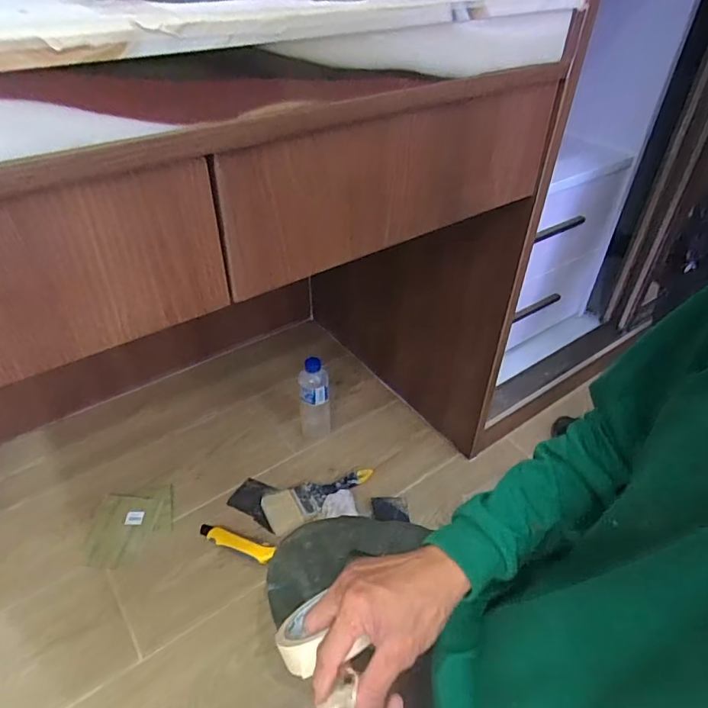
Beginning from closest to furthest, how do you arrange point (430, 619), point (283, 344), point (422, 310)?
point (430, 619) → point (422, 310) → point (283, 344)

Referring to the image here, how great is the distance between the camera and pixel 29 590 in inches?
34.39

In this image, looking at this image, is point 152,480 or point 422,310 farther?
point 152,480

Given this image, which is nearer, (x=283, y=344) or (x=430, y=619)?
(x=430, y=619)

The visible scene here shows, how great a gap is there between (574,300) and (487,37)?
3.102 feet

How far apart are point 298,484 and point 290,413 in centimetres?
17.4

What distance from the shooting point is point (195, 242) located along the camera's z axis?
1.506 ft

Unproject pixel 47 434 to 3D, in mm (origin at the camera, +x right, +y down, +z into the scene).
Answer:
(-665, 175, 1109)

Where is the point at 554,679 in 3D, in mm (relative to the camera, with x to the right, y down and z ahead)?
(131, 213, 335)

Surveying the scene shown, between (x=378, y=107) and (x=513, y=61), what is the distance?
190mm

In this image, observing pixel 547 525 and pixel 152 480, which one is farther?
pixel 152 480

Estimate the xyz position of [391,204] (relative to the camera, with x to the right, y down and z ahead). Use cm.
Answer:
(4.3, -17.2, 58.8)

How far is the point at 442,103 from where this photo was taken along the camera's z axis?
53.1 centimetres

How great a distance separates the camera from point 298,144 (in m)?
0.459

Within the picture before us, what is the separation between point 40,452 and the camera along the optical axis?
109.1 centimetres

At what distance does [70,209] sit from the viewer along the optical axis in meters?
0.377

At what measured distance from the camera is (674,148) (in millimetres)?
1132

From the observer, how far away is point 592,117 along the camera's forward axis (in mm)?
1081

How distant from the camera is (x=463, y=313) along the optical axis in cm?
84.1

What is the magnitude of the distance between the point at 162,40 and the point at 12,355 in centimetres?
26.5

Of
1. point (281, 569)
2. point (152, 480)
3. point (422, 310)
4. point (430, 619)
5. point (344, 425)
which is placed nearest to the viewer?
point (430, 619)

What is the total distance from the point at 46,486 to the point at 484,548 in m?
1.008

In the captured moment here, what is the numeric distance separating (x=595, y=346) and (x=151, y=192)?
1215mm
